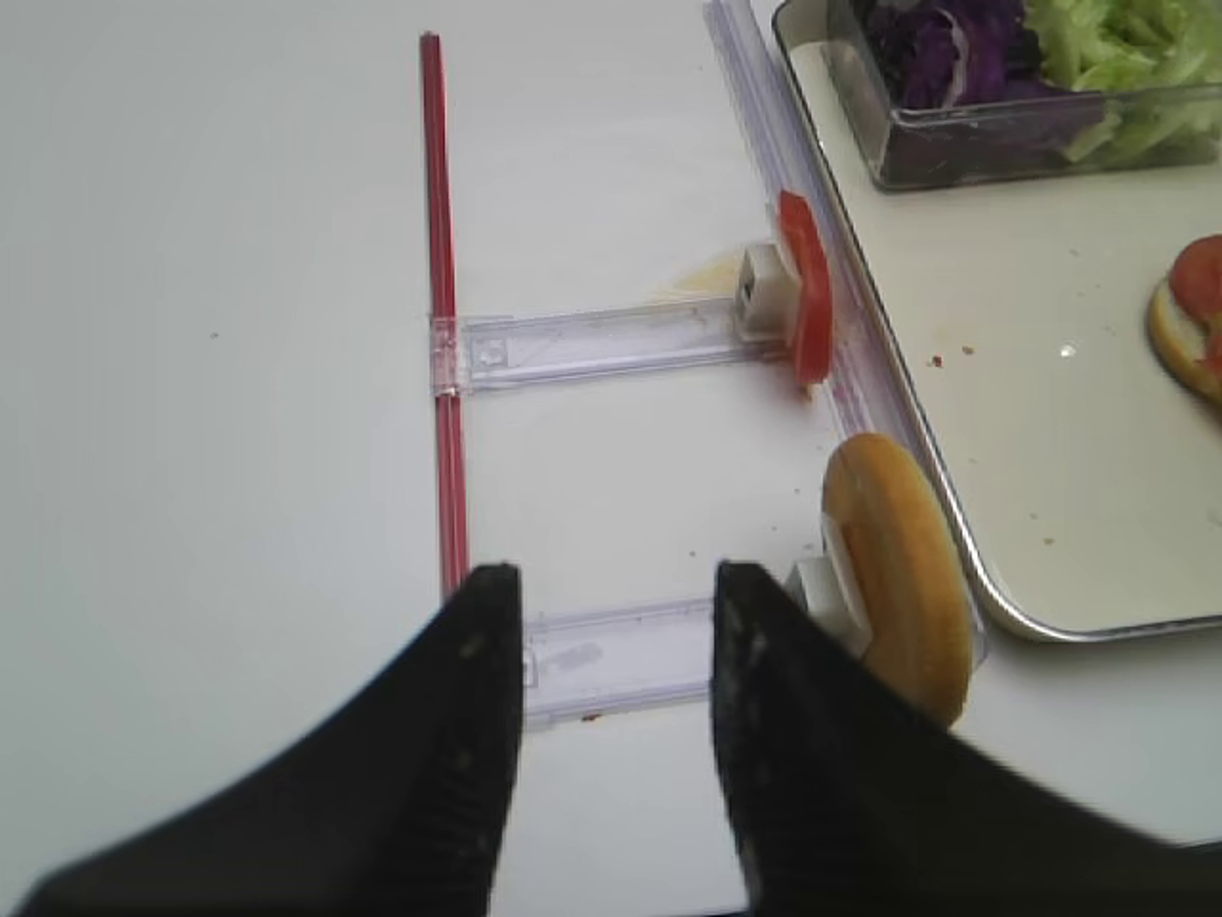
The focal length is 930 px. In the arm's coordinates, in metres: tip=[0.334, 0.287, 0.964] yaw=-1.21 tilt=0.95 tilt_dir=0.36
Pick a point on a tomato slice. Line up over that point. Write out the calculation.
Tomato slice: at (812, 335)
Going straight down, the gripper lands at: (612, 861)
Error right in the picture ≈ 0.076 m
Error up in the picture ≈ 0.173 m
Picture right, in the arm's axes = (cos(yaw), sin(yaw)) = (cos(-1.21), sin(-1.21)) = (0.353, -0.936)
Picture up, in the arm's axes = (-sin(yaw), cos(yaw)) = (0.936, 0.353)
Move = error right * picture right + error up * picture up = 0.076 * (0.353, -0.936) + 0.173 * (0.936, 0.353) = (0.189, -0.010) m
Target = tip + move = (0.334, 0.287) + (0.189, -0.010) = (0.523, 0.277) m
Length of the move = sqrt(0.189^2 + (-0.010)^2) = 0.189 m
Lined up already (within 0.02 m)? 0.189 >= 0.02, so no
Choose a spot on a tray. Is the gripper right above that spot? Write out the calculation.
Tray: at (1075, 459)
Going straight down, the gripper lands at: (612, 861)
Error right in the picture ≈ 0.177 m
Error up in the picture ≈ 0.137 m
Picture right, in the arm's axes = (cos(yaw), sin(yaw)) = (cos(-1.21), sin(-1.21)) = (0.353, -0.936)
Picture up, in the arm's axes = (-sin(yaw), cos(yaw)) = (0.936, 0.353)
Move = error right * picture right + error up * picture up = 0.177 * (0.353, -0.936) + 0.137 * (0.936, 0.353) = (0.191, -0.117) m
Target = tip + move = (0.334, 0.287) + (0.191, -0.117) = (0.525, 0.170) m
Length of the move = sqrt(0.191^2 + (-0.117)^2) = 0.224 m
Lined up (within 0.02 m)? 0.224 >= 0.02, so no
